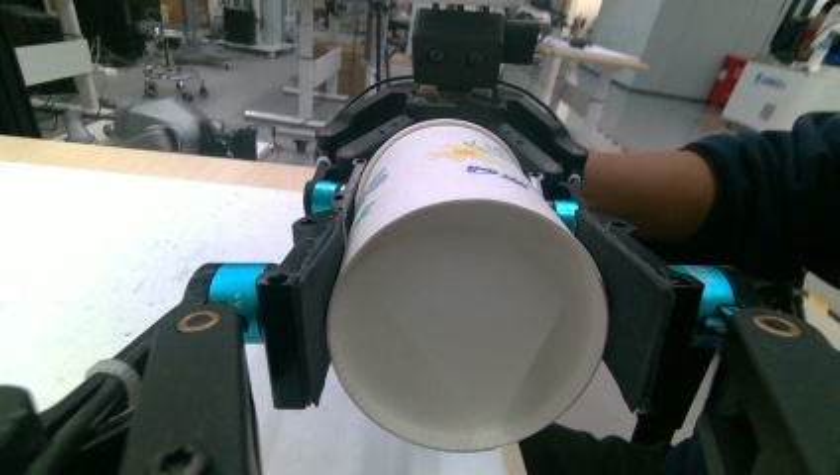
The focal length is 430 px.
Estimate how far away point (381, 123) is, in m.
0.217
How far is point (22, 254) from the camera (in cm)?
31.3
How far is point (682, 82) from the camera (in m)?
4.890
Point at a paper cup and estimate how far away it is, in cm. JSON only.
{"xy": [468, 321], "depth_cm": 7.8}
